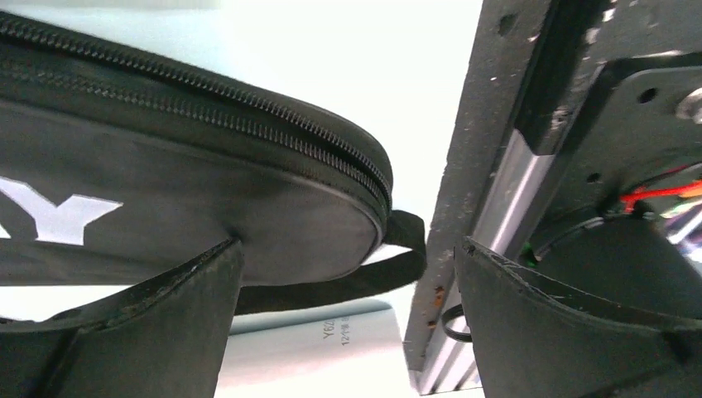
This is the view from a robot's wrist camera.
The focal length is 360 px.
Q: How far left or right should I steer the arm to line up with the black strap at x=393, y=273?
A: Right by 24 mm
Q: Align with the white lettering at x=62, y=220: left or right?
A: Left
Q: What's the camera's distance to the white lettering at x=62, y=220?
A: 141 mm
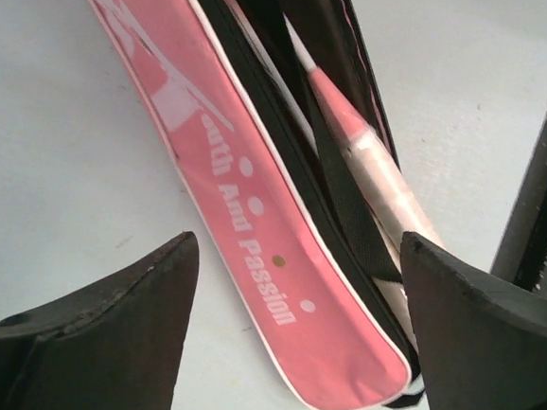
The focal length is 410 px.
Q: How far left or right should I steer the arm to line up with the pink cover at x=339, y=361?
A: Right by 26 mm
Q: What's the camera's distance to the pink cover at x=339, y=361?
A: 281 mm
